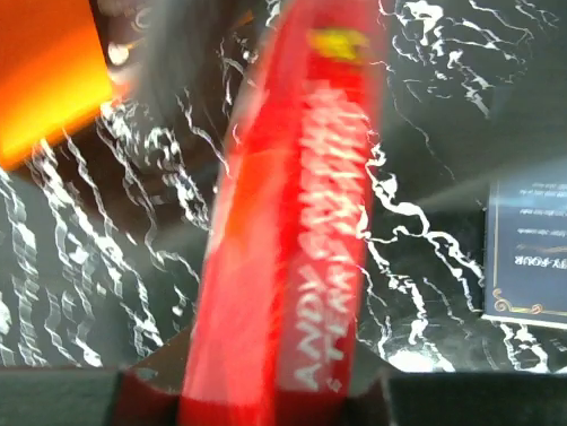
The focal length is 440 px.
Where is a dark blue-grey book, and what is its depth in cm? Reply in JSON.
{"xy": [561, 217], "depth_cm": 35.3}
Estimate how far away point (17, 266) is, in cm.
47.4
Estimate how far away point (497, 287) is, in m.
0.350
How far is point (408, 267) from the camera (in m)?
0.386
